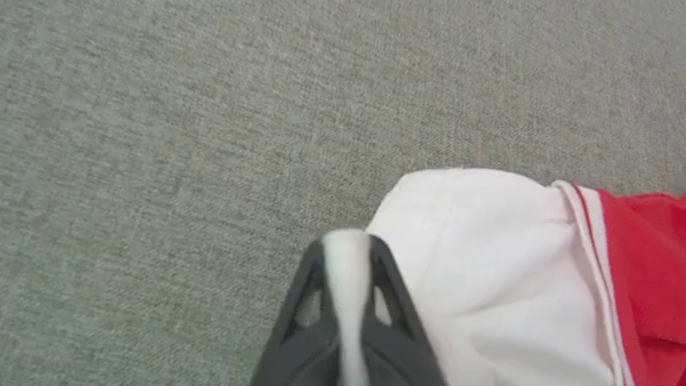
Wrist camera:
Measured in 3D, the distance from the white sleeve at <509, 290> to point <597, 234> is 39 millimetres.
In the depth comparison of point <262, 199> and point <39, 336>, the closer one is point <39, 336>.
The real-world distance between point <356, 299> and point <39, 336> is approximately 86 millimetres.
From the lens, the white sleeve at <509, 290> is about 145 millimetres away.
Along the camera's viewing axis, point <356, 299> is 84 millimetres out.
